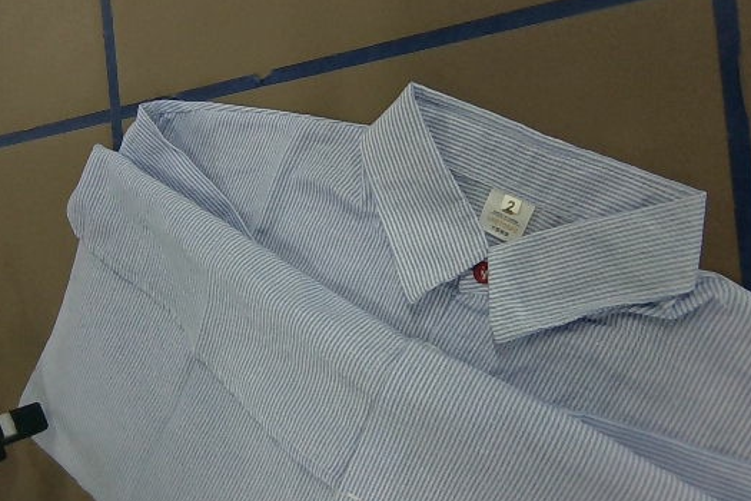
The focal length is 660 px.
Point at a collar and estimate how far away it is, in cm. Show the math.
Position in the image: (614, 241)
Endpoints: (365, 177), (674, 295)
Size in pixels = √((674 − 365)² + (295 − 177)²) = 331 px
Real size ≈ 17.3 cm
Distance = focal length × real size / size in pixels = 660 × 17.3 / 331 = 34.5 cm
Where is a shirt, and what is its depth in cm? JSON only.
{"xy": [283, 381], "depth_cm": 41.1}
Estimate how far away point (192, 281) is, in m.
0.431
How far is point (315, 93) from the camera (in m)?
0.415
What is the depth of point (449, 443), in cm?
35.4
